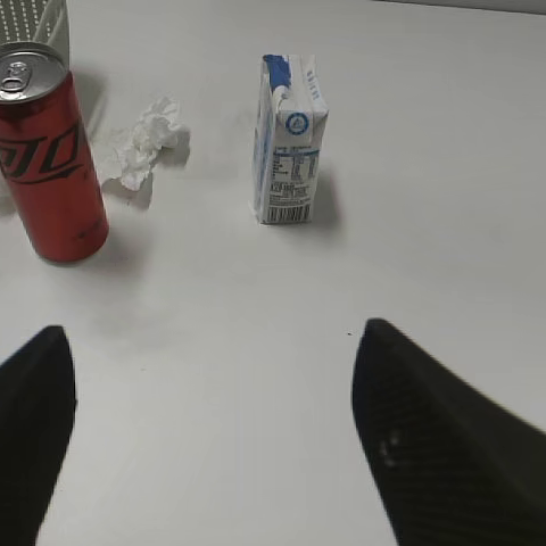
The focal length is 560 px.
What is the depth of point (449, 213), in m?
0.428
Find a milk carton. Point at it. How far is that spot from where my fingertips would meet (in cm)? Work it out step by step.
Where the fingertips would meet: at (217, 369), depth ≈ 12.1 cm
Milk carton: at (292, 107), depth ≈ 34.2 cm
Forward = object depth − fingertip depth = 34.2 − 12.1 = 22.1 cm
Right of the fingertips ≈ 4.4 cm
Down from the fingertips ≈ -11.4 cm
Distance = √(forward² + right² + down²) = √(22.1² + 4.4² + (-11.4)²) = 25.3 cm
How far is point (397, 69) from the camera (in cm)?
54.4
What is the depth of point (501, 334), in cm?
36.2
